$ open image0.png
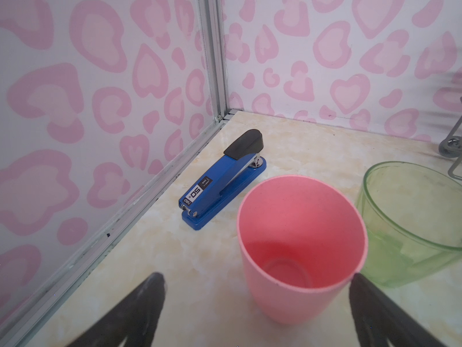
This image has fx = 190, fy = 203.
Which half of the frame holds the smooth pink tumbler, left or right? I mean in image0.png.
right
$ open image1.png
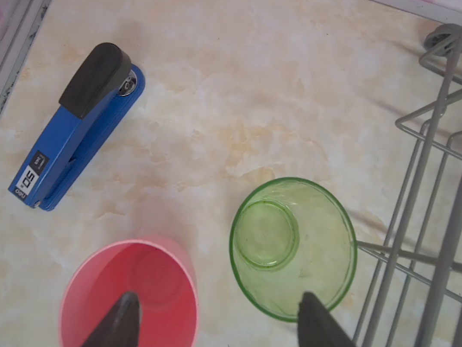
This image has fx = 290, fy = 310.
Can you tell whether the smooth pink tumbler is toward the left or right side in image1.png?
left
